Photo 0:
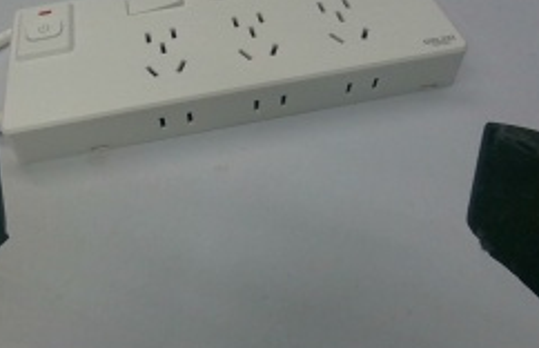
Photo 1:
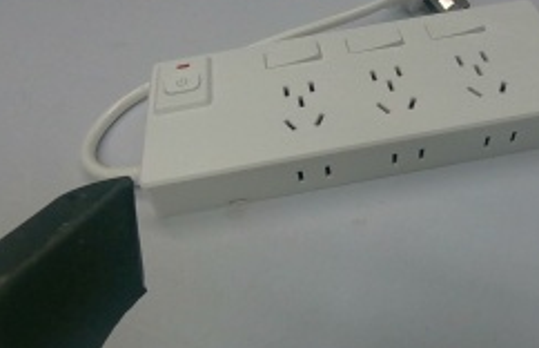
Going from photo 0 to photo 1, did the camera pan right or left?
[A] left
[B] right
A

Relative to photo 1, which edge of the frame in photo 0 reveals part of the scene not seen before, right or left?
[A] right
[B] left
A

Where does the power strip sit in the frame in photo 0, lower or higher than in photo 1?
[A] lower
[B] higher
B

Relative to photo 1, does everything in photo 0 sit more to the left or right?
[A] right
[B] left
B

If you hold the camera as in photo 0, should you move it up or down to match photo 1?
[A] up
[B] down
A

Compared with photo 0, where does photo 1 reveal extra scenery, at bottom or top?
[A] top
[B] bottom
A

